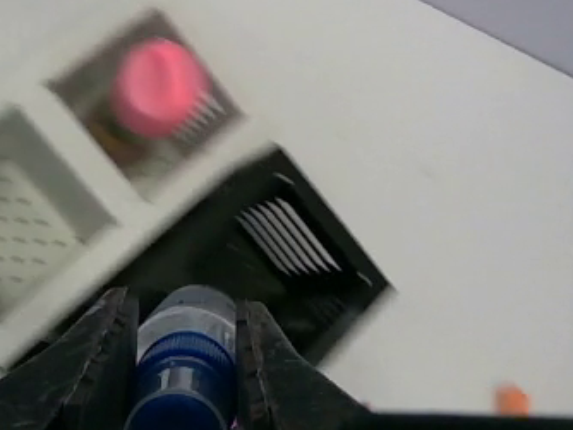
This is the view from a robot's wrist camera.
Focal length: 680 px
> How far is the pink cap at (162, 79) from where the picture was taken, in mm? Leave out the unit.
321
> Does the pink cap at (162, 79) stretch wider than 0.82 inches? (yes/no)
yes
